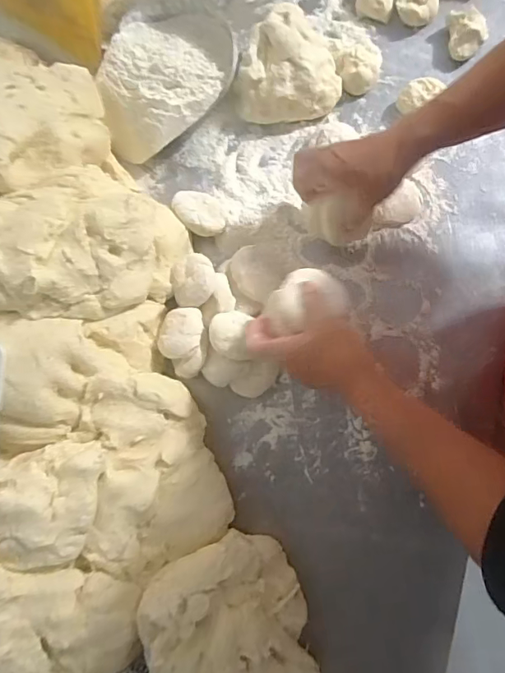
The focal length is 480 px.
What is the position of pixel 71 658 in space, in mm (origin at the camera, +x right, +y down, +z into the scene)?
(-146, 275, 463)

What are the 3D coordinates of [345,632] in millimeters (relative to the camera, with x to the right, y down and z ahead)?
(103, 308, 504)

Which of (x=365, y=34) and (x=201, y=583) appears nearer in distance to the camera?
(x=201, y=583)

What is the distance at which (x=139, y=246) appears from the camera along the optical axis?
1.674ft

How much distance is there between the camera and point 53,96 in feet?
1.780

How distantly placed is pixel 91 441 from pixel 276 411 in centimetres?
18.5

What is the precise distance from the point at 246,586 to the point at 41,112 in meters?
0.517

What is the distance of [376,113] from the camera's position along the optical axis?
56.5 cm

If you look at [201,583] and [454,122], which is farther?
[201,583]

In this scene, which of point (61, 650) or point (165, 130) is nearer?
point (61, 650)

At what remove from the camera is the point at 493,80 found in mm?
358

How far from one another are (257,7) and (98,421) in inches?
21.43

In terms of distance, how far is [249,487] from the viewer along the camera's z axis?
537 millimetres

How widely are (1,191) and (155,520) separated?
1.188ft

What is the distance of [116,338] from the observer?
0.526 metres

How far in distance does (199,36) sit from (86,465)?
49.4 centimetres

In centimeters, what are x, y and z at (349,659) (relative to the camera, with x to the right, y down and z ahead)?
(10.7, 33.4, 50.0)

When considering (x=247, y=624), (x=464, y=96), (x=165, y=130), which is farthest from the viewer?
(x=165, y=130)

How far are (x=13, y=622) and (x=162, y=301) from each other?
31.0cm

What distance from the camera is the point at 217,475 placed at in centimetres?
51.7

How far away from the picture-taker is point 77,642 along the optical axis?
46.0 cm

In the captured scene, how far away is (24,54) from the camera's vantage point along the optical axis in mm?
626

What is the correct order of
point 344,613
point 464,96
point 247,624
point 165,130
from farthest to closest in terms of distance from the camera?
point 165,130 > point 344,613 > point 247,624 > point 464,96
